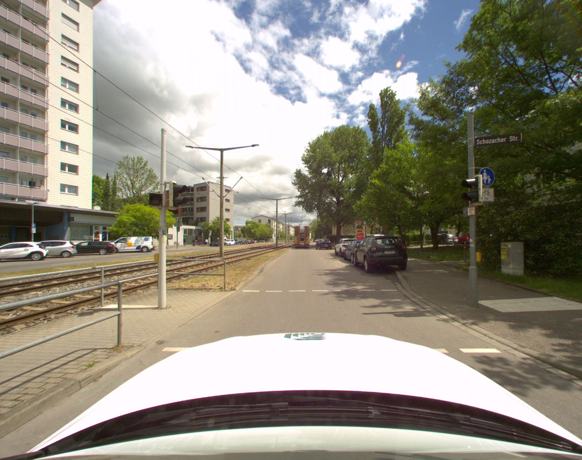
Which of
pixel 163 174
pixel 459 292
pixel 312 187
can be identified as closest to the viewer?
pixel 163 174

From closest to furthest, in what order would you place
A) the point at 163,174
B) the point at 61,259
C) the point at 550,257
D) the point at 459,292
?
the point at 163,174 < the point at 459,292 < the point at 550,257 < the point at 61,259

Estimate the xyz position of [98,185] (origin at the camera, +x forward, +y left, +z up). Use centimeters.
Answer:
(6617, 4833, 1101)

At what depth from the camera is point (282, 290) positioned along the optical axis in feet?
24.8

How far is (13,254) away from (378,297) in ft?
90.3

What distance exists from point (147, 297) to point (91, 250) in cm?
2671

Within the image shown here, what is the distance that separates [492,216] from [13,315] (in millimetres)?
13791

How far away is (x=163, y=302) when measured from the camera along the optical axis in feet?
18.6

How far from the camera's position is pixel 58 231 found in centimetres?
3147

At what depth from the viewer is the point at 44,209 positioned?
2939 centimetres

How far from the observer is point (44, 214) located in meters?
29.9

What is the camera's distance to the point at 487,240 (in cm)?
868

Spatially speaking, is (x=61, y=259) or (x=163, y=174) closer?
(x=163, y=174)

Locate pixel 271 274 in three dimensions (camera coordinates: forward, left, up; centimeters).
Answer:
(1108, 81, -195)

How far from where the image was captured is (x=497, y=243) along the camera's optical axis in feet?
28.3

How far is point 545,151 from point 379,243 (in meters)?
5.88

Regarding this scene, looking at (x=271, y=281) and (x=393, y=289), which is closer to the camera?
(x=393, y=289)

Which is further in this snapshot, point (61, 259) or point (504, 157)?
point (61, 259)

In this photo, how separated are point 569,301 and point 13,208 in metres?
41.8

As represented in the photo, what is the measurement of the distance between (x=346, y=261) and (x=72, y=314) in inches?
563

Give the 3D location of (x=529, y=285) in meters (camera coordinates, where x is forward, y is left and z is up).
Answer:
(6.37, -6.35, -1.46)

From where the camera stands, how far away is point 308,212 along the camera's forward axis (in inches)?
1807

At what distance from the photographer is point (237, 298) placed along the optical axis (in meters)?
6.69
